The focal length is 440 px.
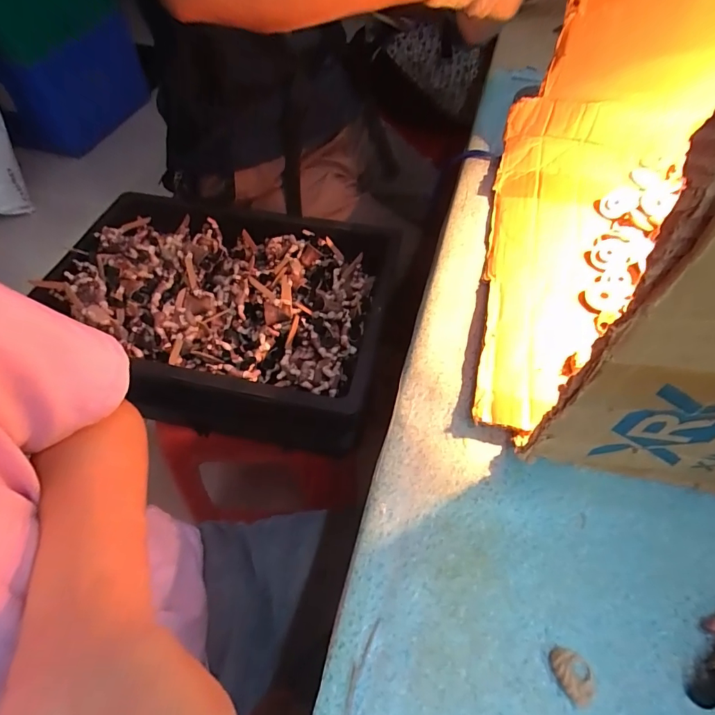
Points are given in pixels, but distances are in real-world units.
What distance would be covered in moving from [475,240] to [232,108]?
0.482 metres

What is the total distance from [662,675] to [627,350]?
0.179 m

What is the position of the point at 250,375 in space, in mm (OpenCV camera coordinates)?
(-127, 21, 521)

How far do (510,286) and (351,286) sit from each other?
29.4 cm

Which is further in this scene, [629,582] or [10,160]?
[10,160]

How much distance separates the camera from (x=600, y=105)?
442 mm

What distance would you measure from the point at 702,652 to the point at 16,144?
242.6cm

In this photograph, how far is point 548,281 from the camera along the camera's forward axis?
1.204ft

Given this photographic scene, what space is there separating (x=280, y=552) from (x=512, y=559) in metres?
0.282

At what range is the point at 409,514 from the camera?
0.890 ft

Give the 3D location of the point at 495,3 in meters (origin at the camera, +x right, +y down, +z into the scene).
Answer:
(0.129, -0.332, 0.413)

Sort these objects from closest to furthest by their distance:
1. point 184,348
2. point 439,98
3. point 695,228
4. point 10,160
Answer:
point 695,228, point 184,348, point 439,98, point 10,160

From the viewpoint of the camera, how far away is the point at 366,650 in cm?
23.2

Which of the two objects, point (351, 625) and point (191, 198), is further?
point (191, 198)

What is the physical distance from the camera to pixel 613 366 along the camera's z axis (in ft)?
0.597

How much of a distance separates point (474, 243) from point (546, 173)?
120mm

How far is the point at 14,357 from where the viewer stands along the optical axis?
0.648 ft

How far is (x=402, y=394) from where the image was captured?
32.2cm

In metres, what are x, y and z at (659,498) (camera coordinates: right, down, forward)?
(0.188, 0.088, 0.274)

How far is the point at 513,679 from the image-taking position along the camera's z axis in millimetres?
224

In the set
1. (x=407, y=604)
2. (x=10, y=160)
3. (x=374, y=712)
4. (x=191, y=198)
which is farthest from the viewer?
(x=10, y=160)

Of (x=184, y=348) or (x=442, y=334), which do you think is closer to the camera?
(x=442, y=334)

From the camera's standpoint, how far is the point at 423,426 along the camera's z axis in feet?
1.003
